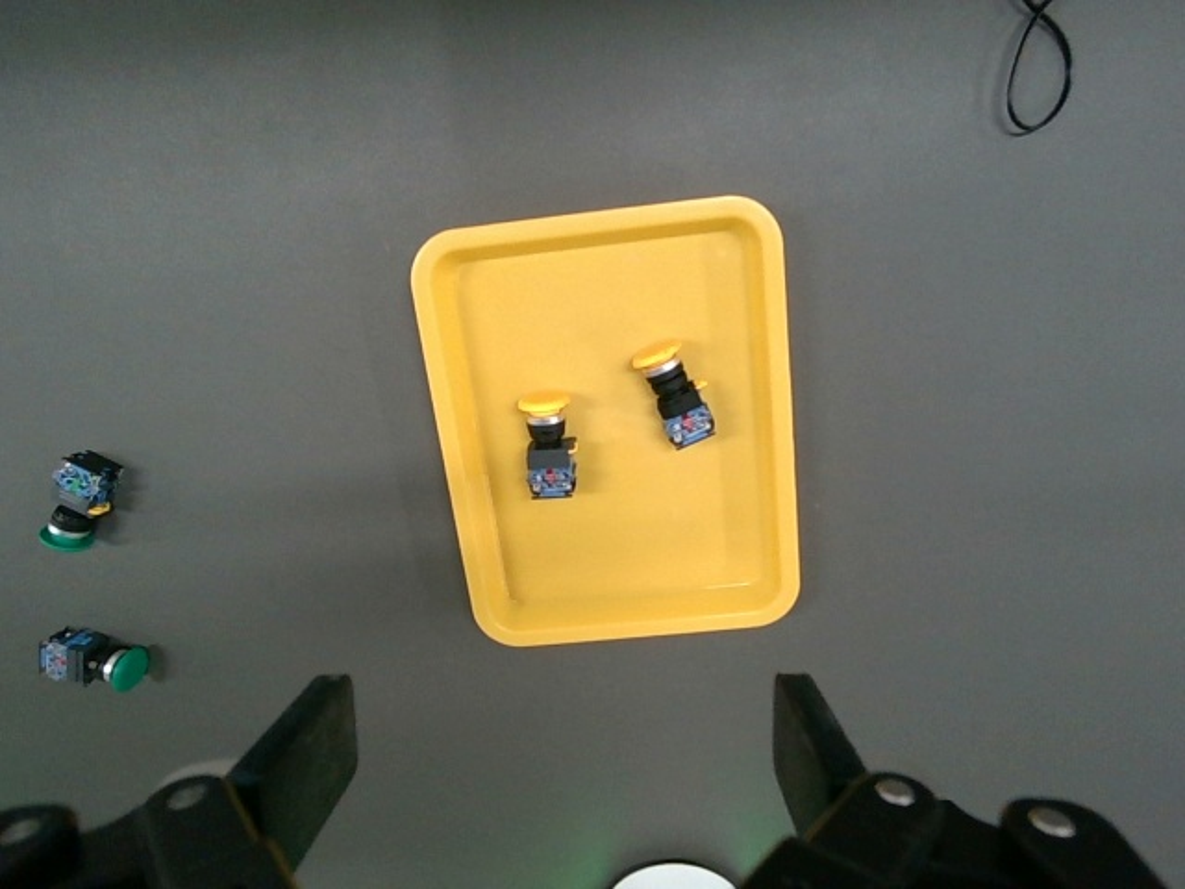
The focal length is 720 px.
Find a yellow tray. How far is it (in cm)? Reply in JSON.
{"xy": [673, 541], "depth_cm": 59.2}
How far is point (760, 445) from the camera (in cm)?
56.2
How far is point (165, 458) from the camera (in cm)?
59.8
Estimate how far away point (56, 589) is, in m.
0.64
